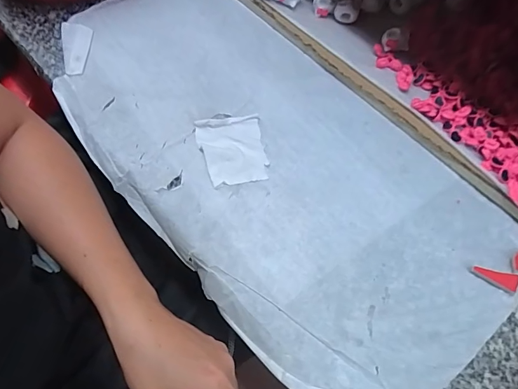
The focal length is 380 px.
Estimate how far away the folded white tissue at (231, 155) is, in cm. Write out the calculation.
Endpoints: (220, 115), (235, 185)
True span ≈ 6.8 cm
Apparent span = sqrt((235 - 220)^2 + (185 - 115)^2) = 72 px
Depth = focal length * true span / apparent span = 380 * 6.8 / 72 = 35.9 cm
